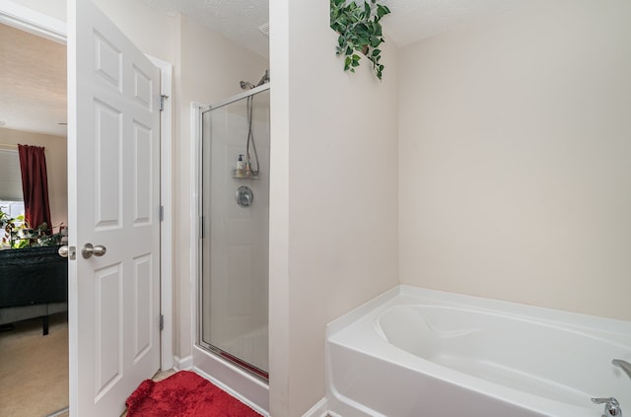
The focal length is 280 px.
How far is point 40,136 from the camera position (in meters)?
4.79

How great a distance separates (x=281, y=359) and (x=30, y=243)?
4.51 metres

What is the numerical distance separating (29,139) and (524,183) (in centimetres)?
671

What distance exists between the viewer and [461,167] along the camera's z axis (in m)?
2.03

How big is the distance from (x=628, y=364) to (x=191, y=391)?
2254mm

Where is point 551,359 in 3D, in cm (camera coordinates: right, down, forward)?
(135, 86, 162)

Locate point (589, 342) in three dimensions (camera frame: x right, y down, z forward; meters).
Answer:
(1.49, 0.73, 1.54)

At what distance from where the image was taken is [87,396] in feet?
4.12

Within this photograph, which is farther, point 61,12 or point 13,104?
point 13,104

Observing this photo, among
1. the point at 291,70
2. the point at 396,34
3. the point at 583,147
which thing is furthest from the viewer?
the point at 396,34

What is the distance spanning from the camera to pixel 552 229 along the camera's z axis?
1733mm

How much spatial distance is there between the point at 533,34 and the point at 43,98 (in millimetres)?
4699

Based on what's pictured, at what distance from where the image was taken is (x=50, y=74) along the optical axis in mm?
2654

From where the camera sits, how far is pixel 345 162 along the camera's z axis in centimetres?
166

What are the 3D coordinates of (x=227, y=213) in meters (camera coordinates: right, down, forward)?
(-0.62, 0.03, 2.00)

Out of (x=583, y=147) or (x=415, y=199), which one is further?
(x=415, y=199)

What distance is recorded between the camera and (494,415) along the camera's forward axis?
1.07 m

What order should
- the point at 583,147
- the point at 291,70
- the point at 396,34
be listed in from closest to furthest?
the point at 291,70 < the point at 583,147 < the point at 396,34

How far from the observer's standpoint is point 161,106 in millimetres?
1854

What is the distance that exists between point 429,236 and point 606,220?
3.18 feet

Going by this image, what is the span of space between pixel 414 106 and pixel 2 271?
371 centimetres

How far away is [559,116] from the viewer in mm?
1698
